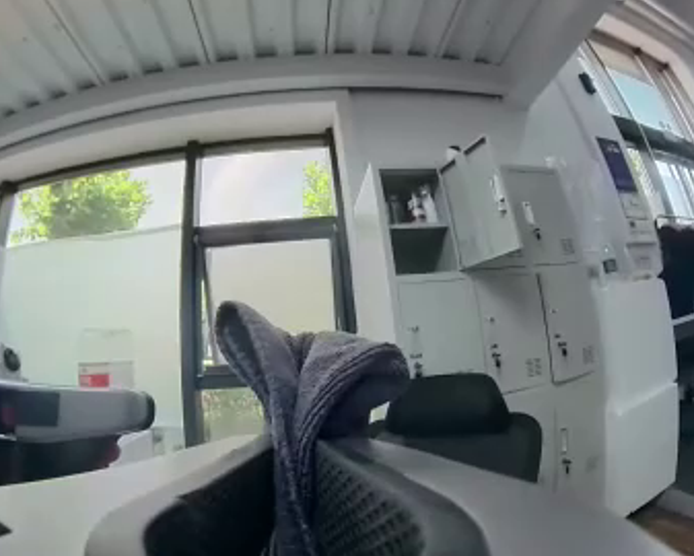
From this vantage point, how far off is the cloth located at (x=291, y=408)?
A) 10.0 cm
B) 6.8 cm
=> A
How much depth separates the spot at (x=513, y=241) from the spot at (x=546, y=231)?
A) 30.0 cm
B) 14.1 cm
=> A
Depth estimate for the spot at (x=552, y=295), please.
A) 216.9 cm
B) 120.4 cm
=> B
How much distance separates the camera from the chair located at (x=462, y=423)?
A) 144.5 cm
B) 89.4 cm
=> B
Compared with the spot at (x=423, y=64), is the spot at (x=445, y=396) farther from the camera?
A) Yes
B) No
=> B
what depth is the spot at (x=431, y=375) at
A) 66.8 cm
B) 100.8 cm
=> B
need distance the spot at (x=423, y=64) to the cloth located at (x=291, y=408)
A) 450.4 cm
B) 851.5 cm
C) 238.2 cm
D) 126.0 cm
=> C
